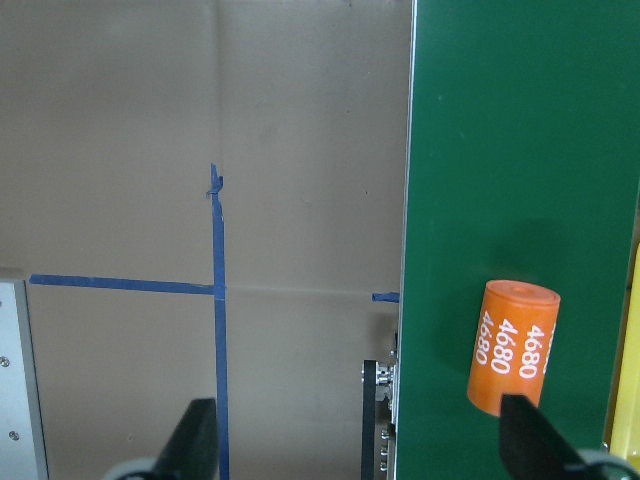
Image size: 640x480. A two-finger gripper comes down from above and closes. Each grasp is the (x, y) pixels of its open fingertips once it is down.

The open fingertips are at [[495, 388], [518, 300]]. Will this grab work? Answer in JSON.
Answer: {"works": false, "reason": "too_narrow"}

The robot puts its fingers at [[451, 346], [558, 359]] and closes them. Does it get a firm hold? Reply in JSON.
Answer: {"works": true}

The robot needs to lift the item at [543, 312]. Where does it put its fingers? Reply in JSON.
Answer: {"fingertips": [[458, 339], [555, 350]]}

